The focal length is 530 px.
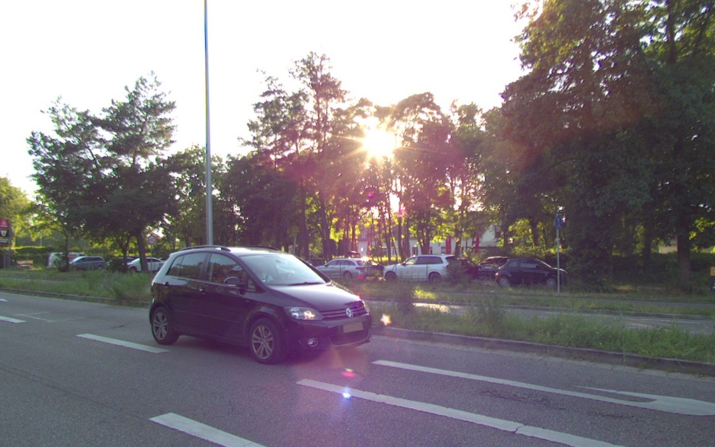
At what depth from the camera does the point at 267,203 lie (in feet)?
191

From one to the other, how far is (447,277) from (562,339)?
2213cm

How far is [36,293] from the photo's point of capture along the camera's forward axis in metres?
19.8

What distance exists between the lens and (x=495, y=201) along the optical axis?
109 ft

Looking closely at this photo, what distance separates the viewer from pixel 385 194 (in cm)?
4639

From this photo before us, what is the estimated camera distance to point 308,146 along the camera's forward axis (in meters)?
50.2

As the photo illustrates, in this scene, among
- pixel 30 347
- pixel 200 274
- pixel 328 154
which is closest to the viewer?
pixel 200 274

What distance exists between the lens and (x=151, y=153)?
1680 inches

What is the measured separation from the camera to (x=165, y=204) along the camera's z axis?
37544mm

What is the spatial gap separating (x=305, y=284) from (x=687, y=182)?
18909 millimetres

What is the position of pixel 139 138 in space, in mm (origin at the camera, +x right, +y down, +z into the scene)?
(-15759, -5928, 38402)

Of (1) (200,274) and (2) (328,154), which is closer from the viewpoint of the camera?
(1) (200,274)

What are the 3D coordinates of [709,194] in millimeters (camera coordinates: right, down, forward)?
(12876, -1016, 19381)

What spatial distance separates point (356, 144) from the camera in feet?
154

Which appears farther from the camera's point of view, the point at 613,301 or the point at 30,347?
the point at 613,301

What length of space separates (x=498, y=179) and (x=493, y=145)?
28.4ft

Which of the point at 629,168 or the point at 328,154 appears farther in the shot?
the point at 328,154

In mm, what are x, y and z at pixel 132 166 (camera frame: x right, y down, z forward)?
(-17051, -4177, 40189)

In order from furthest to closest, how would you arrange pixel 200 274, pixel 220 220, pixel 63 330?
1. pixel 220 220
2. pixel 63 330
3. pixel 200 274

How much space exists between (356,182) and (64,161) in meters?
22.7

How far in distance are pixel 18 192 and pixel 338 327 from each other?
82.9 meters

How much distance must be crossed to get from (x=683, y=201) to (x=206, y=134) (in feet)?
57.1

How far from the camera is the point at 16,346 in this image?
8692 mm
